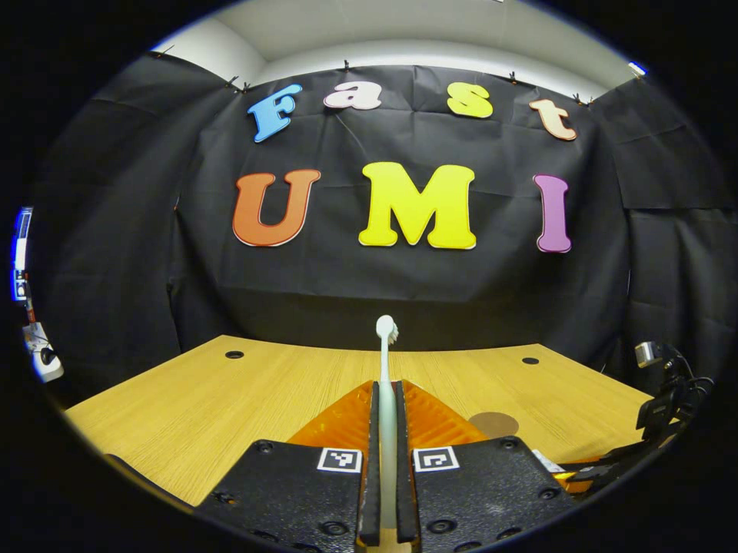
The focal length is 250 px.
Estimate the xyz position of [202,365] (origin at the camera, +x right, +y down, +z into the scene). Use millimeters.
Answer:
(-403, 232, 451)

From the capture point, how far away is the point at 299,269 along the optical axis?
0.667 metres

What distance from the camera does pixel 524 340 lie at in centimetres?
63.7

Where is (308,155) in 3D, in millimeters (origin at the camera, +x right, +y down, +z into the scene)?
(-203, -445, 694)

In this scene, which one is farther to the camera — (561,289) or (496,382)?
(561,289)

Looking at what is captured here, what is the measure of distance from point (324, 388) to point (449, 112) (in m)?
1.018

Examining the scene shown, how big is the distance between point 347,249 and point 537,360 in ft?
2.084

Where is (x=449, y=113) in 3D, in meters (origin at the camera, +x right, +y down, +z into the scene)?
(0.269, -0.670, 0.660)

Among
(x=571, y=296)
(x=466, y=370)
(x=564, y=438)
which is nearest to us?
(x=564, y=438)

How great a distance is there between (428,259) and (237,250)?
0.570 metres

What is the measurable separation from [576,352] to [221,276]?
4.080 feet

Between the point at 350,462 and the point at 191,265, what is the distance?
0.862 meters

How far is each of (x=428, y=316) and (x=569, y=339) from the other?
0.541 metres

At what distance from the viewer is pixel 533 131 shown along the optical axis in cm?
63.6

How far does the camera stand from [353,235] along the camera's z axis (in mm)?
670

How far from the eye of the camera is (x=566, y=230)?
602mm

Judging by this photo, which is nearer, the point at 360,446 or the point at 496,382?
the point at 360,446

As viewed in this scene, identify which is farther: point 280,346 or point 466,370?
point 280,346

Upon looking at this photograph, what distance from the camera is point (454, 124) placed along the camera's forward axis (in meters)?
0.660

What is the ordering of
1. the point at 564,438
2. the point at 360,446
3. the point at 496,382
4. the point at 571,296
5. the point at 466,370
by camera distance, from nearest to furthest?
the point at 360,446
the point at 564,438
the point at 496,382
the point at 466,370
the point at 571,296

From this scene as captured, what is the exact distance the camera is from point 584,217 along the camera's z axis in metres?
0.587

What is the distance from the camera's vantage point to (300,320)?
666mm

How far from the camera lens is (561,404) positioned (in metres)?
0.294
